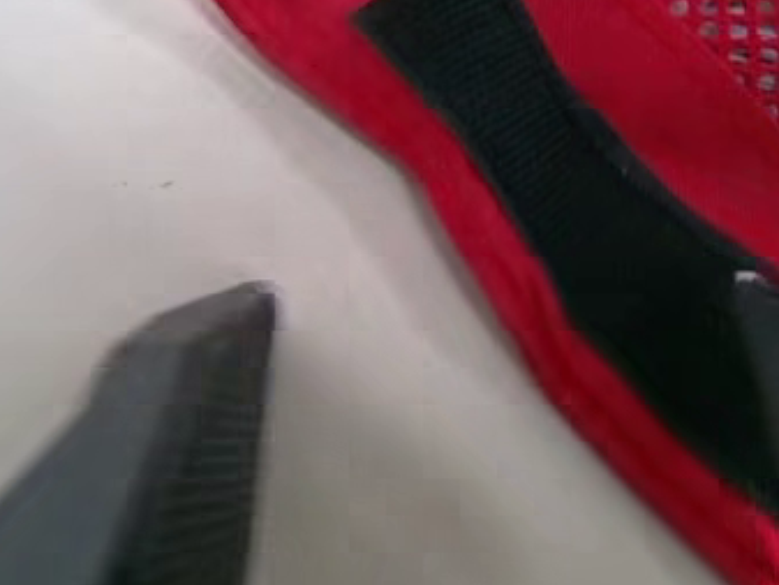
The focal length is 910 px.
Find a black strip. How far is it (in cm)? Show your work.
Position in the image: (641, 271)
Endpoints: (554, 279), (662, 189)
Span in pixels = √((662 - 554)² + (279 - 189)²) = 141 px
Real span ≈ 1.9 cm
Depth = focal length × real span / span in pixels = 910 × 1.9 / 141 = 12.3 cm
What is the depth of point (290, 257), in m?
0.110
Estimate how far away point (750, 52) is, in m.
0.130
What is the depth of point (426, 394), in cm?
10.6
